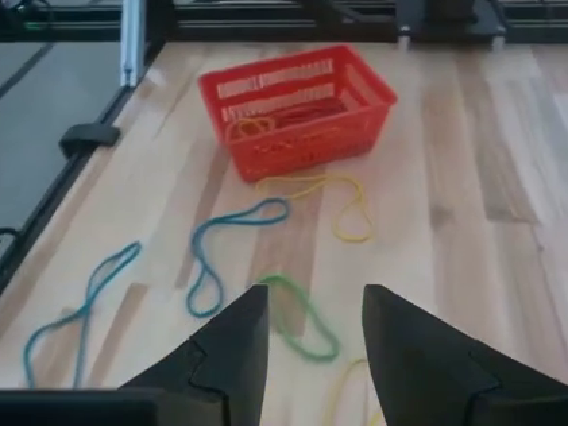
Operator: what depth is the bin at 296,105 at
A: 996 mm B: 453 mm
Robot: B
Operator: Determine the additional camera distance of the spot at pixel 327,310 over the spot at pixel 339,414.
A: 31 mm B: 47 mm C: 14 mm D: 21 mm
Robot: B
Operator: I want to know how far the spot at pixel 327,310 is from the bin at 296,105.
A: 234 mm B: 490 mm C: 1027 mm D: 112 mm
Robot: A
